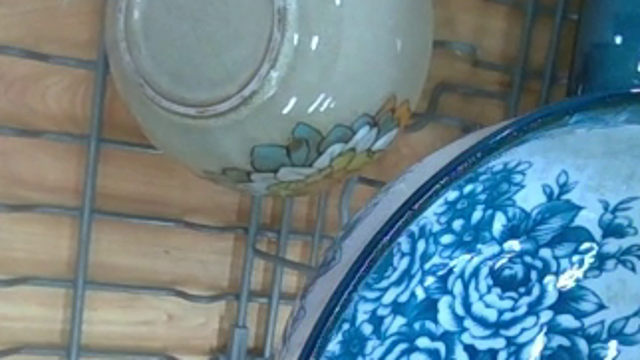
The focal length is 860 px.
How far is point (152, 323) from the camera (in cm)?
36.9
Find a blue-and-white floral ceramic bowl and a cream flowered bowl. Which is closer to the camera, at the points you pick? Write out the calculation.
Blue-and-white floral ceramic bowl: pixel (583, 331), depth ~ 18.3 cm
Cream flowered bowl: pixel (267, 4), depth ~ 25.4 cm
Depths: 18.3 < 25.4
Closer to the camera: blue-and-white floral ceramic bowl
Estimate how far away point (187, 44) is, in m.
0.265
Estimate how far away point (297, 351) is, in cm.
12.5
